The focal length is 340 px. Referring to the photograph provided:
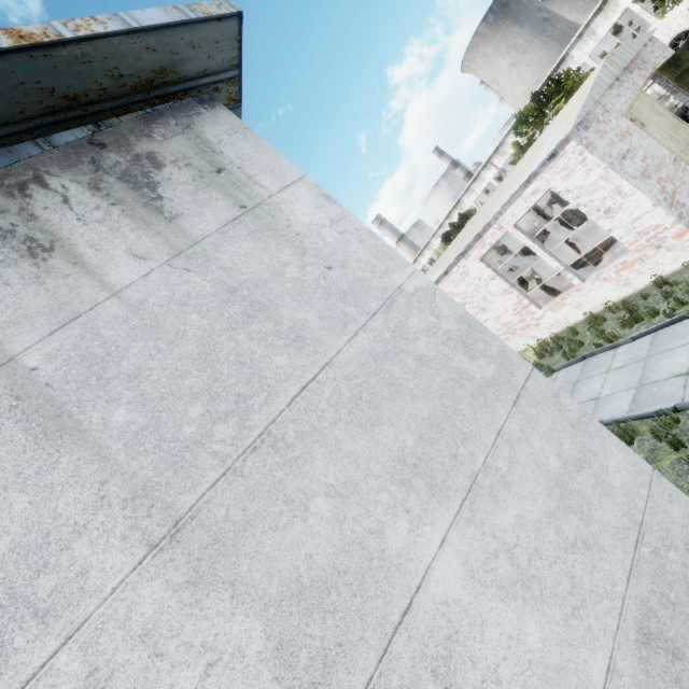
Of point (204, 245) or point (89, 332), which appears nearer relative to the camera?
point (89, 332)

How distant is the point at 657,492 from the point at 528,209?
11.0 m

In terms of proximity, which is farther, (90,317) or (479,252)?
(479,252)

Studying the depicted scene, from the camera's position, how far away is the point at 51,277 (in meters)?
2.28

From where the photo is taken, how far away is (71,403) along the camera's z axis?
2.03m

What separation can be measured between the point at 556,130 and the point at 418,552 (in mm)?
14344

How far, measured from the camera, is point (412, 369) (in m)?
2.74

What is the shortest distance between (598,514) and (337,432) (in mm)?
2159

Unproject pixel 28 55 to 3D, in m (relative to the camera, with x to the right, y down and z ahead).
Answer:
(-2.09, -1.92, 2.28)

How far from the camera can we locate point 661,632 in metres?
2.44

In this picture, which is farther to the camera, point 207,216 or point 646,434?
point 646,434

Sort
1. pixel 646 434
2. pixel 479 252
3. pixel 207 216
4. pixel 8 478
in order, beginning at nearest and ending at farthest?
pixel 8 478
pixel 207 216
pixel 646 434
pixel 479 252

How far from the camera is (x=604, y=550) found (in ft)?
8.43

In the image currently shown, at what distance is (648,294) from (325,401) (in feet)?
39.6

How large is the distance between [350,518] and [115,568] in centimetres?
129

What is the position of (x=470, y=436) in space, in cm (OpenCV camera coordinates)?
(97, 71, 265)

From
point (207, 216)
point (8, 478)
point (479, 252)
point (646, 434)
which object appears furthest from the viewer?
point (479, 252)

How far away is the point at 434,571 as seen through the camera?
7.22ft

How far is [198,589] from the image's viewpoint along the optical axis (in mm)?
1851

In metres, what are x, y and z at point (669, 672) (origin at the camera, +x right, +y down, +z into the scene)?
(2.21, 2.23, 2.34)

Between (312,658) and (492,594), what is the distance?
3.92 feet

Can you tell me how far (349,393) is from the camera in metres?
2.52

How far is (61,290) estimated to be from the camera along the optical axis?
7.45ft
